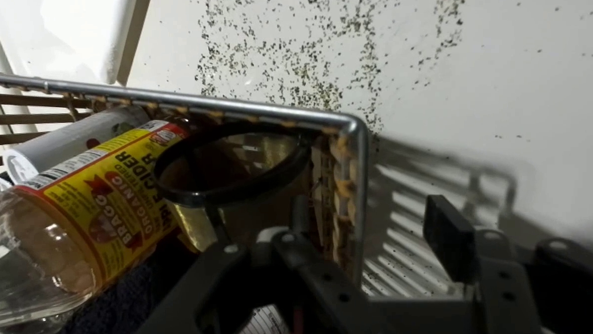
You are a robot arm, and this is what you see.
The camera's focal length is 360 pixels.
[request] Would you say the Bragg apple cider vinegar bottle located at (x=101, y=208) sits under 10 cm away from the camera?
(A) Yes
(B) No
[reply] B
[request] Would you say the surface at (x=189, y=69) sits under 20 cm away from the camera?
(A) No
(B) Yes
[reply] A
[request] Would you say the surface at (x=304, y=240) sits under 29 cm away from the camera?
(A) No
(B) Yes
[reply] B
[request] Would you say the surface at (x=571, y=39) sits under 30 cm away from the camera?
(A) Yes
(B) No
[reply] A
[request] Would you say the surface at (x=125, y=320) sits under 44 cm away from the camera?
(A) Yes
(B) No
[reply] A
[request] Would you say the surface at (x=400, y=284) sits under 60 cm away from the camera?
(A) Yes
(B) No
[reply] A
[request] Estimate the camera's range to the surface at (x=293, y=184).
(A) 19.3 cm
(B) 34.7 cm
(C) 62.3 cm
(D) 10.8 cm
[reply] A
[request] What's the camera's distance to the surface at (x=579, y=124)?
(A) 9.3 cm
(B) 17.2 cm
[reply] B
